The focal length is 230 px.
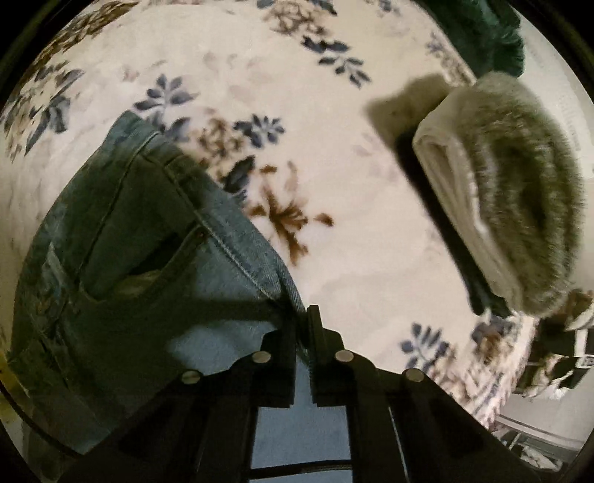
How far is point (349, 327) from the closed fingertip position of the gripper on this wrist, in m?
0.086

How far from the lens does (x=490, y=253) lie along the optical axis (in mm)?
205

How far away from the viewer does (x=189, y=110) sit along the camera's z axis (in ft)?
0.508

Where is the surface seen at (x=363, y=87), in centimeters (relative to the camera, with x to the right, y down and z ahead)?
(7.5, -19.2, 20.9)

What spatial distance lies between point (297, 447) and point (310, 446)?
0.040ft

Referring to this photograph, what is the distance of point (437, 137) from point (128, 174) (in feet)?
0.877

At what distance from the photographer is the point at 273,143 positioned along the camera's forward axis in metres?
0.177

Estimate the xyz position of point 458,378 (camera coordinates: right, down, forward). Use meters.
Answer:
(0.255, 0.200, 0.256)

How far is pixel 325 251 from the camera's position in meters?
0.190

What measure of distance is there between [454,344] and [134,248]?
1.230 feet

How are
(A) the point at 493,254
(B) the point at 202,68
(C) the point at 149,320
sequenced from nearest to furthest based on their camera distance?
(C) the point at 149,320, (B) the point at 202,68, (A) the point at 493,254

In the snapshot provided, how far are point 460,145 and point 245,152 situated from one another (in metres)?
0.200

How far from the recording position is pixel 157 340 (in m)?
0.116

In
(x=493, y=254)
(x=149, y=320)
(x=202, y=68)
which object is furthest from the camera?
(x=493, y=254)

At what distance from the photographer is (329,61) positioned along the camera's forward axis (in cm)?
19.6

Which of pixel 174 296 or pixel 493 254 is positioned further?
pixel 493 254

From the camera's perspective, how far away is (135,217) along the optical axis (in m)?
0.118

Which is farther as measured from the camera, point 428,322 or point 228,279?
point 428,322

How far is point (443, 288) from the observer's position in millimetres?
237

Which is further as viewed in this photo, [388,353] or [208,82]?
[388,353]

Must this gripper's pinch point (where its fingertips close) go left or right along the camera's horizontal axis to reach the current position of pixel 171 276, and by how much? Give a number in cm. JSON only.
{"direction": "left", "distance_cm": 7.4}

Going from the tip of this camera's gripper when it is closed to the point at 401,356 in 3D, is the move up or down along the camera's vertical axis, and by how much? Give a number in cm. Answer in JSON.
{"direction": "down", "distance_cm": 8.1}

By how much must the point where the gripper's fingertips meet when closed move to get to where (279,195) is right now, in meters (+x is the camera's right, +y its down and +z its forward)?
(-0.016, -0.081, 0.048)

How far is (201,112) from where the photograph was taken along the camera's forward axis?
0.158 m

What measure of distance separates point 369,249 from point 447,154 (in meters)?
0.129

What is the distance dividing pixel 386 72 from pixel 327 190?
218 mm

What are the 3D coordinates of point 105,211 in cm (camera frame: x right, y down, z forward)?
(-13.1, -2.8, 11.2)
